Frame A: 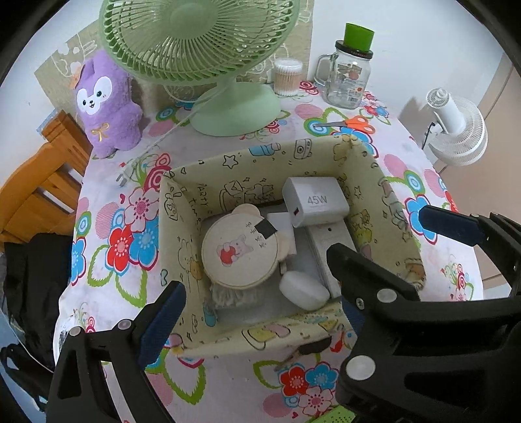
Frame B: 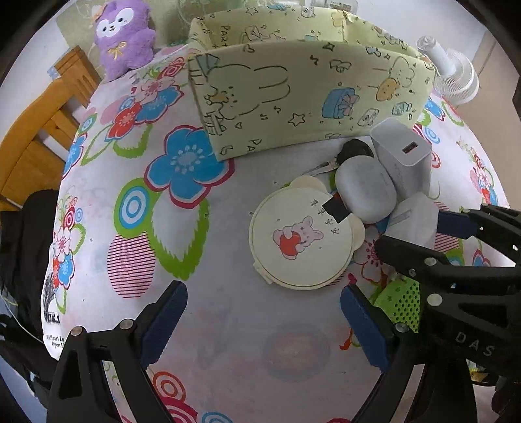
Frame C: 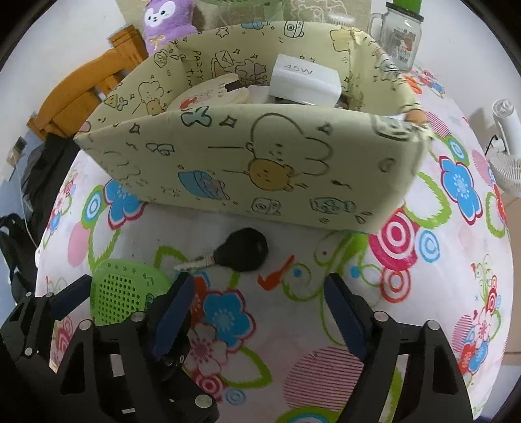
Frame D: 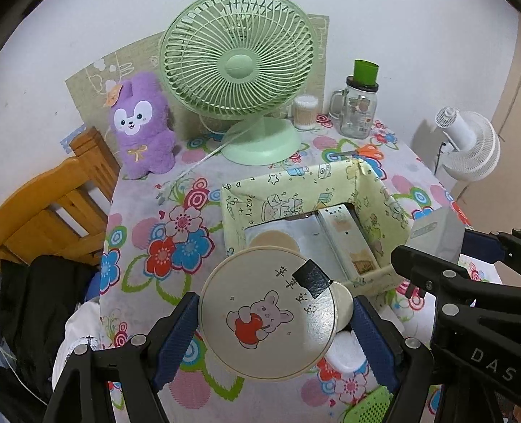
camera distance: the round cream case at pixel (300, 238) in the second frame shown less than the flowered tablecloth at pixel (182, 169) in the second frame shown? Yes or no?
Yes

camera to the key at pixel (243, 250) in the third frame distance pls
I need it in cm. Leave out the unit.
14.2

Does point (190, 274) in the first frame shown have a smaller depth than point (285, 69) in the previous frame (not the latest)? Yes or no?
No

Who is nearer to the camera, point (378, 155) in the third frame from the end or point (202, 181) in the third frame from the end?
point (378, 155) in the third frame from the end

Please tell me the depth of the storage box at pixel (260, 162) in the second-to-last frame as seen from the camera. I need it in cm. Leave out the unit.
7.7

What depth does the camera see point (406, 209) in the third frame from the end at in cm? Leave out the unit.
11.2

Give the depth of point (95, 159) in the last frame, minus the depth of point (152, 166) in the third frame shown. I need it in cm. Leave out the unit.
31.5

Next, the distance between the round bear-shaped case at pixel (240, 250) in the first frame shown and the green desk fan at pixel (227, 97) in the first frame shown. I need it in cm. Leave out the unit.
27.5

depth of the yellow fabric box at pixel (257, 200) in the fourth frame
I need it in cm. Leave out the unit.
28.2

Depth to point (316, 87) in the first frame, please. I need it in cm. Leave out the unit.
36.9

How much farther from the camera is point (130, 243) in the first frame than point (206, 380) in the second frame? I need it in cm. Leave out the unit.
12.6

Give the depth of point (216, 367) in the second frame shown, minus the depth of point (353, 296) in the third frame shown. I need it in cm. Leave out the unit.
3.6

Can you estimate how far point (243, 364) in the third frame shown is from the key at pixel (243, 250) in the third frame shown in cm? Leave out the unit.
8.4

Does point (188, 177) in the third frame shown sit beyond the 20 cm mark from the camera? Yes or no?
No

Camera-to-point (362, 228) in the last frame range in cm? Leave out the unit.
29.9

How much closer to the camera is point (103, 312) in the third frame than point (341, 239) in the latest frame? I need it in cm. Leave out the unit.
16.8

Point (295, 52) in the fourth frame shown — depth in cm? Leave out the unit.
23.0

